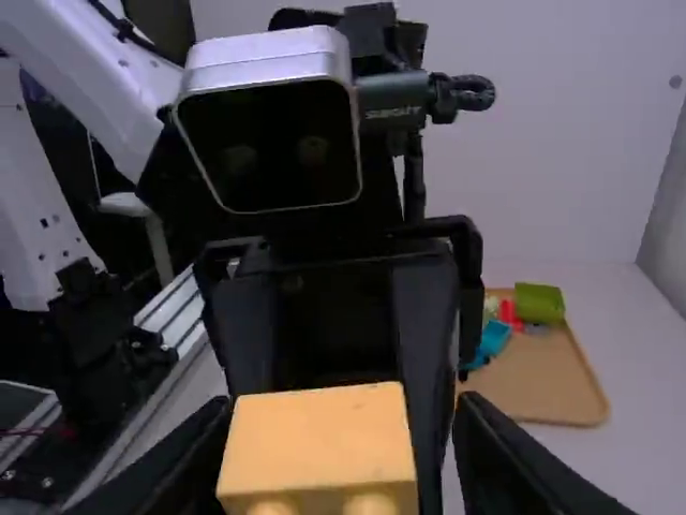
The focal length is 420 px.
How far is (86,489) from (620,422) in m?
0.541

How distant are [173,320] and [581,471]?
530 mm

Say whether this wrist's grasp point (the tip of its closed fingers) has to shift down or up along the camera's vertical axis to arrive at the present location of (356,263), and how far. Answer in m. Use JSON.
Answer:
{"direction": "up", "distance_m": 0.035}

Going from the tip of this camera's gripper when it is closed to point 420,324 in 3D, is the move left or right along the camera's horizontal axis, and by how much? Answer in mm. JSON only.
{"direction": "right", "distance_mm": 20}

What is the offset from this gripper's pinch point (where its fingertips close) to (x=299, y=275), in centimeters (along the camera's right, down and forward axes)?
(-1.5, -3.1, 3.8)

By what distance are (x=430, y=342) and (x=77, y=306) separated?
35.3 cm

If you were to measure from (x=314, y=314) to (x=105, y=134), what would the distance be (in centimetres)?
17.8

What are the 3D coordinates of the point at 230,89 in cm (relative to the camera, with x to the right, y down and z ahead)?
(-2.4, -3.6, 8.8)

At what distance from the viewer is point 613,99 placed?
2.119 feet

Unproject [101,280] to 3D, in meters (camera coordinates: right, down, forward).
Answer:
(-0.220, 0.016, 0.377)

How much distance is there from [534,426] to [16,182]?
0.530 metres

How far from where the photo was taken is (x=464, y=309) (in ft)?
0.519

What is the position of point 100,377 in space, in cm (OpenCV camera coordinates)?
(-23.4, 11.0, 39.9)

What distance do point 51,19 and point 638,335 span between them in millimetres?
708

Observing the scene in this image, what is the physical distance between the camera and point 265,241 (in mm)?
151

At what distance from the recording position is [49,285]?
33.6 centimetres

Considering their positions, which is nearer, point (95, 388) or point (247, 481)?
point (247, 481)

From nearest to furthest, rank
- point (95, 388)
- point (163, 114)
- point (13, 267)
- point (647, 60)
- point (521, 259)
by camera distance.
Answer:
point (163, 114), point (13, 267), point (95, 388), point (647, 60), point (521, 259)

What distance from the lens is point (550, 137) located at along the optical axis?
2.257 ft

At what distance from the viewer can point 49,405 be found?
453mm

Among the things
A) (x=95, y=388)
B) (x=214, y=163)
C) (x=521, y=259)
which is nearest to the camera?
(x=214, y=163)

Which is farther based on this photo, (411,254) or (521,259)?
(521,259)

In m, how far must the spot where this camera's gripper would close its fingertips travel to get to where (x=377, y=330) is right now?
0.051

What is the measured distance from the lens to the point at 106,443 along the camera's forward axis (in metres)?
0.407

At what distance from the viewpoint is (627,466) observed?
40.8cm

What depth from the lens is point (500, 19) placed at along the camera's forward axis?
0.626 m

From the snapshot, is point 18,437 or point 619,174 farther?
point 619,174
